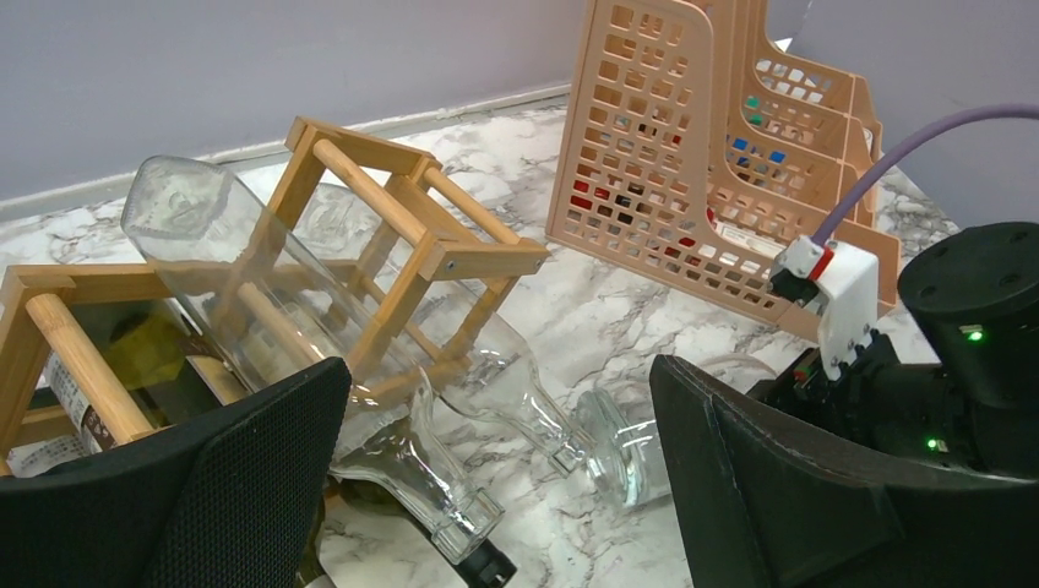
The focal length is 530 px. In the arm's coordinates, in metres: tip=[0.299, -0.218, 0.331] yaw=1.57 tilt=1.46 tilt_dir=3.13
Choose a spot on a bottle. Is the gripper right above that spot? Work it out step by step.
Bottle: at (257, 293)
Where the gripper would land: (477, 547)
Error right in the picture ≈ -0.119 m
Error up in the picture ≈ 0.087 m
Picture right, in the arm's axes = (cos(yaw), sin(yaw)) = (cos(1.57), sin(1.57)) = (0.001, 1.000)
Picture up, in the arm's axes = (-sin(yaw), cos(yaw)) = (-1.000, 0.001)
Move = error right × picture right + error up × picture up = -0.119 × (0.001, 1.000) + 0.087 × (-1.000, 0.001) = (-0.087, -0.119) m
Target = tip + move = (0.299, -0.218) + (-0.087, -0.119) = (0.212, -0.337) m
Length of the move = √((-0.087)² + (-0.119)²) = 0.147 m
Lined up (within 0.02 m)? 0.147 ≥ 0.02, so no
